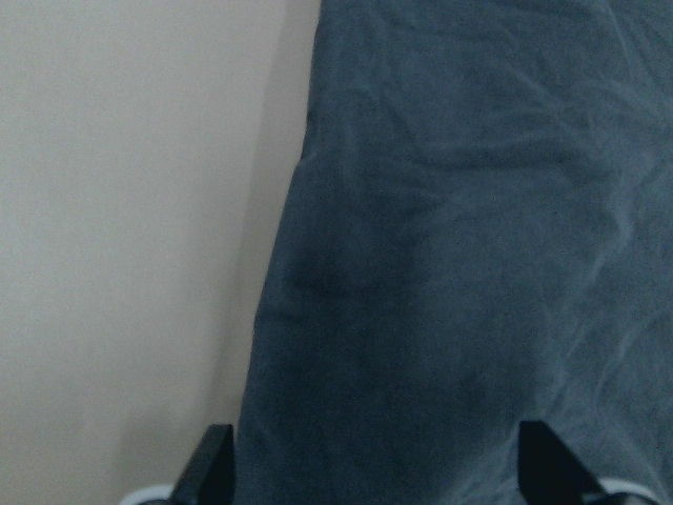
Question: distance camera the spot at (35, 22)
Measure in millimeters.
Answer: Approx. 173 mm.

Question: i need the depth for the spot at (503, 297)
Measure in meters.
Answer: Approx. 0.241 m.

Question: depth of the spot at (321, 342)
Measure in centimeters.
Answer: Approx. 20.6 cm.

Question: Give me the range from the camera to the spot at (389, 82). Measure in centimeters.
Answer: Approx. 24.1 cm.

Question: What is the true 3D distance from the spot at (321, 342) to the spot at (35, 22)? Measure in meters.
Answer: Approx. 0.160 m.

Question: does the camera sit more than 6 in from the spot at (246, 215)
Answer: Yes.

